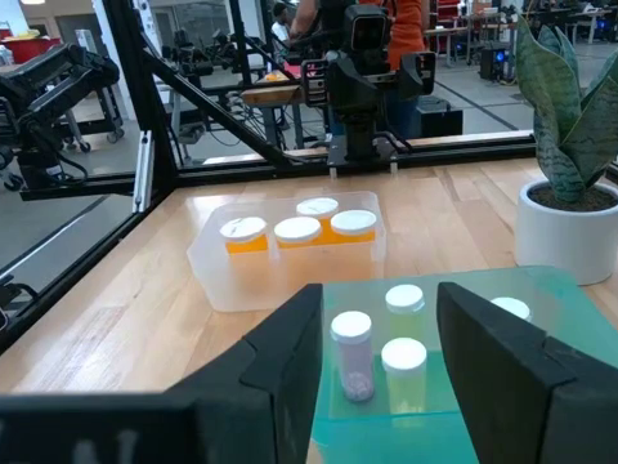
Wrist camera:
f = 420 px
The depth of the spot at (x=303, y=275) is 384mm.
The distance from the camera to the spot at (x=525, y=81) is 326mm.
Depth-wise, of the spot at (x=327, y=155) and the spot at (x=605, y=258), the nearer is the spot at (x=605, y=258).
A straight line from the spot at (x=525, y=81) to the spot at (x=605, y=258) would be 175mm long.
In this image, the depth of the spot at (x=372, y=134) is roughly 704mm.
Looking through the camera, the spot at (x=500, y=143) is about 729mm away.
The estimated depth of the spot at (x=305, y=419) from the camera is 82mm.
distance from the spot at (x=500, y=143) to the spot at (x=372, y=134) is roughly 239mm
